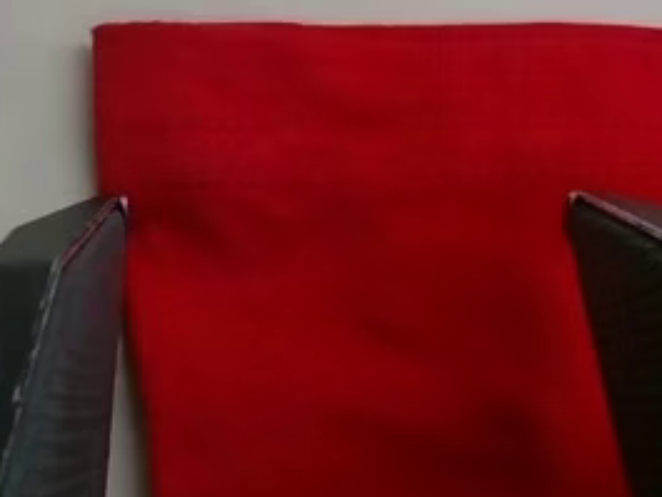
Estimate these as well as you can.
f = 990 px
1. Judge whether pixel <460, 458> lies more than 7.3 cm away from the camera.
yes
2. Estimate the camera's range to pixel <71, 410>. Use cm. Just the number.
7.2
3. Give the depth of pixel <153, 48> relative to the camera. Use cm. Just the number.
10.3
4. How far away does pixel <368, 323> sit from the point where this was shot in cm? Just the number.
10.0
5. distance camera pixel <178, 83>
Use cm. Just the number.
10.1
